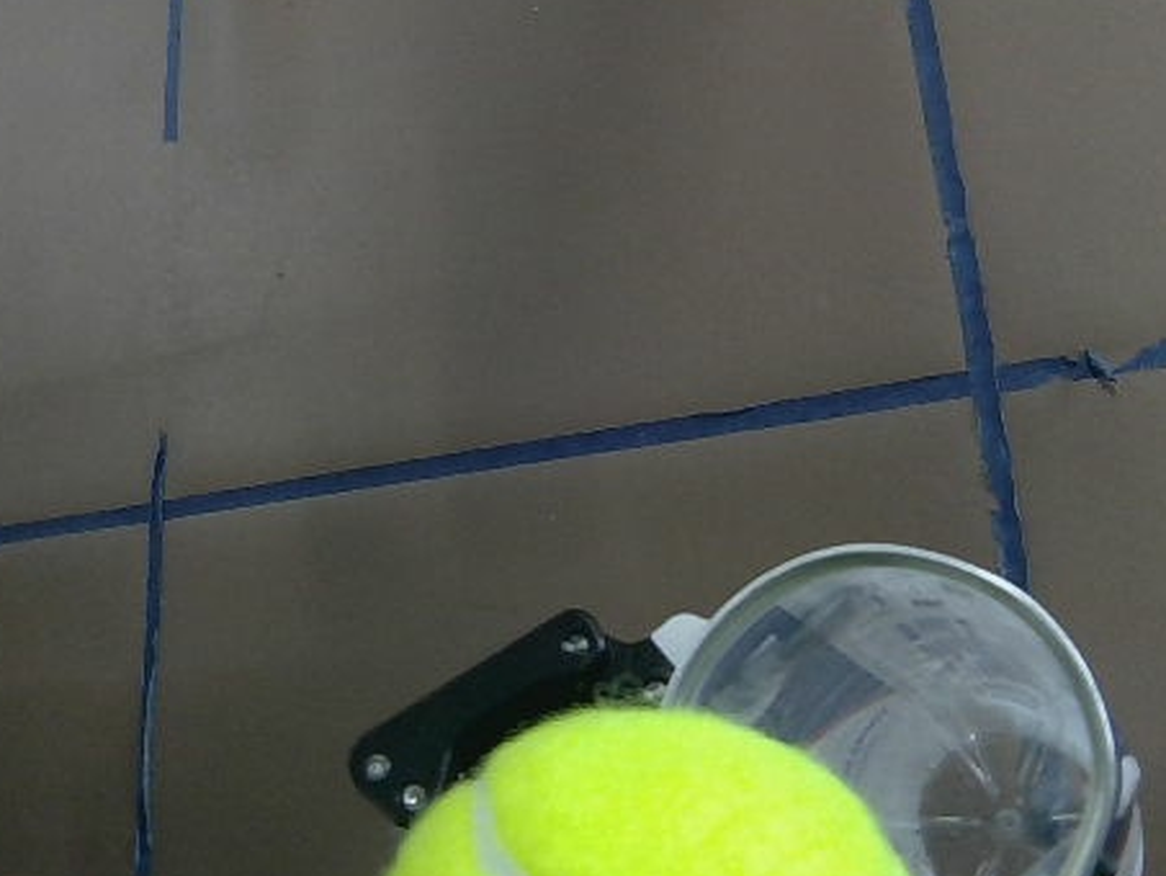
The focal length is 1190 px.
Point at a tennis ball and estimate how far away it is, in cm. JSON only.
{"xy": [631, 851], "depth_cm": 12.9}
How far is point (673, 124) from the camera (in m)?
0.521
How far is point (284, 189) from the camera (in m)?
0.616
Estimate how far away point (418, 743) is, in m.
0.253
